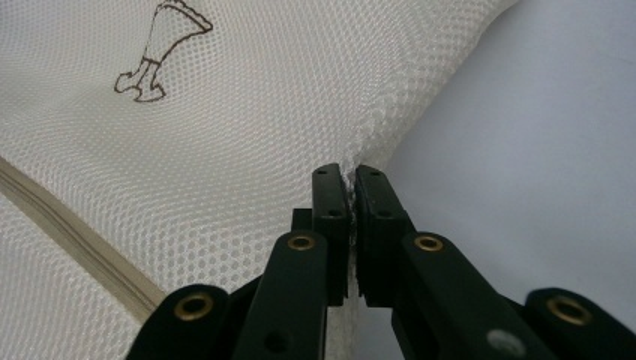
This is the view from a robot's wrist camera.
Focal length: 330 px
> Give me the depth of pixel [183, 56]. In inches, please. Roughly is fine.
8in
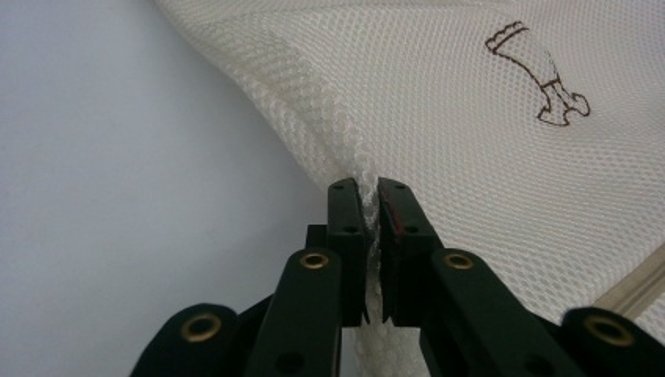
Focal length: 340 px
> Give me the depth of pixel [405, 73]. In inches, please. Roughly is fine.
8in
